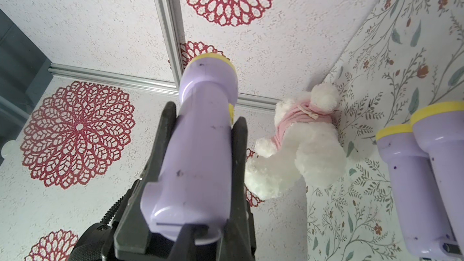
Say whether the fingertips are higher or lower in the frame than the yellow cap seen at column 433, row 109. Lower
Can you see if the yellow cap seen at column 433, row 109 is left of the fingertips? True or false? False
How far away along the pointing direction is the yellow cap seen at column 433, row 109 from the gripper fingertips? ~12.0 centimetres
